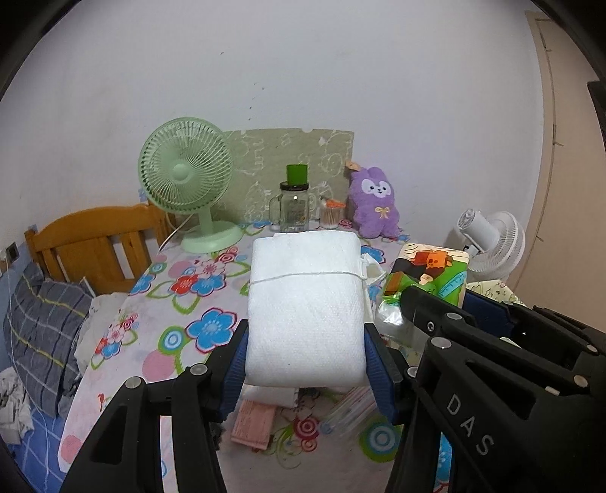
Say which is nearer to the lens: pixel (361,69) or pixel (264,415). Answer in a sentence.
Pixel (264,415) is nearer the lens.
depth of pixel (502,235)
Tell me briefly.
Looks like 604 millimetres.
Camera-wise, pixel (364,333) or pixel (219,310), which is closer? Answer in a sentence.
The nearer one is pixel (364,333).
